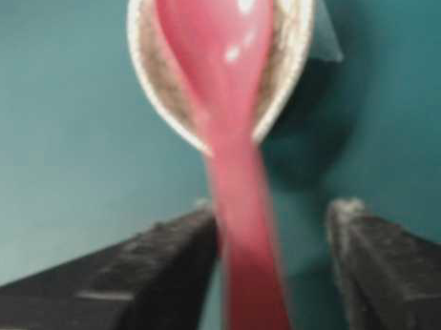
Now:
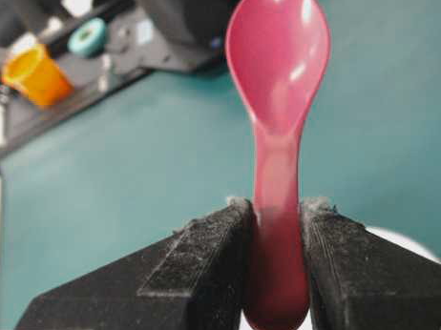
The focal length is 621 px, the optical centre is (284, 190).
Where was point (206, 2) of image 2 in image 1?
out of view
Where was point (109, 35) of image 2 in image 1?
out of view
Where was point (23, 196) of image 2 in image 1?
out of view
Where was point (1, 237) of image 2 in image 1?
out of view
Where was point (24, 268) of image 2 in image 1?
out of view
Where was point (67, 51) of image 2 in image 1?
out of view
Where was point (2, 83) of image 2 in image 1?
out of view
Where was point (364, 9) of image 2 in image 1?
out of view
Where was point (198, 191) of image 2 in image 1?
out of view
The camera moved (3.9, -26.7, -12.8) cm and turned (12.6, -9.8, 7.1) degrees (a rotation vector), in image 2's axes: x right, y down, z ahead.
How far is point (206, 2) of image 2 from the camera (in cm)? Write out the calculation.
In image 1: out of view, so can't triangulate
Depth by eye ≈ 62.4 cm
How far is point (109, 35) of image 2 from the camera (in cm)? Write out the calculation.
In image 1: out of view, so can't triangulate
Depth by eye ≈ 77.4 cm
